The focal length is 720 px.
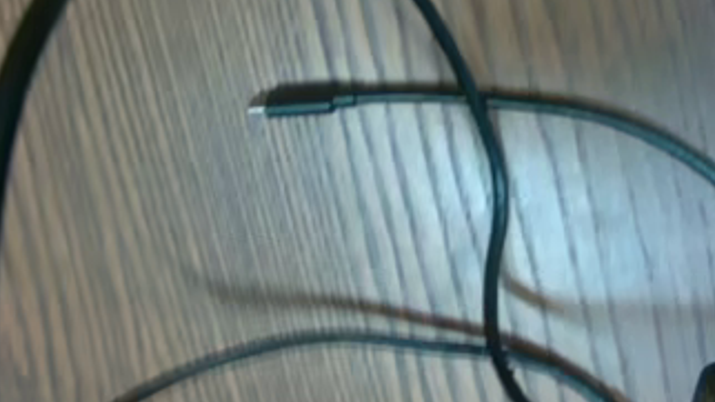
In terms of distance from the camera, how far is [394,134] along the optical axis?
0.768 ft

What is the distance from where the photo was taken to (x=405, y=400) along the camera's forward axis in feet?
0.856

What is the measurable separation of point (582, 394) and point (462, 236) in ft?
0.211

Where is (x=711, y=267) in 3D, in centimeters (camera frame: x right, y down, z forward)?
(10.6, 2.0, 22.0)

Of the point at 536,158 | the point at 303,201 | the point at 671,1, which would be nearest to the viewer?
the point at 671,1

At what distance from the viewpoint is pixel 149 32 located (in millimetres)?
247

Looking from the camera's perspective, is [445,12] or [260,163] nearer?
[445,12]

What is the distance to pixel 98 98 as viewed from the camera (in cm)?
26.0

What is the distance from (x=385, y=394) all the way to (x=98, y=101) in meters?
0.148

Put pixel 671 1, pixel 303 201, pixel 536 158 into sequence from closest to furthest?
1. pixel 671 1
2. pixel 536 158
3. pixel 303 201

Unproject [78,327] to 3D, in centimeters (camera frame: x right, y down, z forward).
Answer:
(-11.2, 5.0, 29.2)

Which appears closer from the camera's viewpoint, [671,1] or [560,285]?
[671,1]

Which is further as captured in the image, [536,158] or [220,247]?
[220,247]

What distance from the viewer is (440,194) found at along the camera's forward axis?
0.773 ft

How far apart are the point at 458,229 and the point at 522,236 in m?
0.020

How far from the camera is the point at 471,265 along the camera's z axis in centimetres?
24.0

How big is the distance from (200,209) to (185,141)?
2.6 centimetres

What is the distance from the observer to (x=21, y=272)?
11.50 inches

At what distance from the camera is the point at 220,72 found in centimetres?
24.4

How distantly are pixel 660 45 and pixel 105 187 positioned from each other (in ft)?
0.648

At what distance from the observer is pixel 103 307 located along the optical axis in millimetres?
286

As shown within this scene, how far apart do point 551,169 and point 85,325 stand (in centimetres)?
19.1

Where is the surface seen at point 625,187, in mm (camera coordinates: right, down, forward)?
(81, -4, 220)
